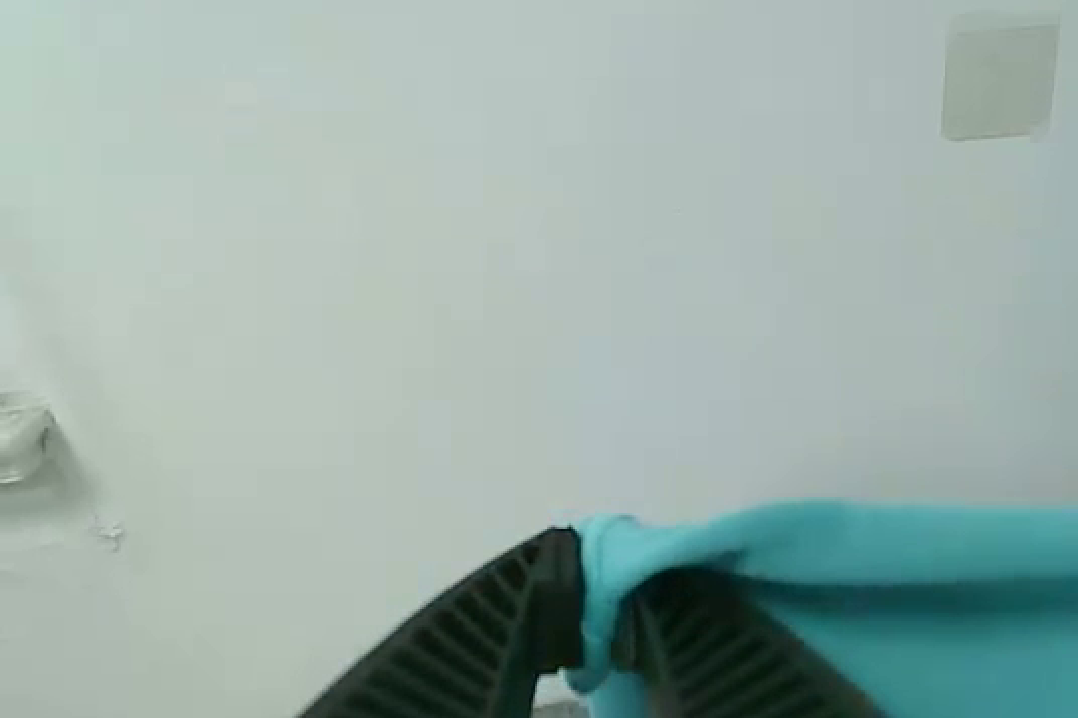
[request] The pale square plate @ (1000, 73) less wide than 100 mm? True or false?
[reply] True.
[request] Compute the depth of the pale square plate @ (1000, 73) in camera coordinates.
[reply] 480 mm.
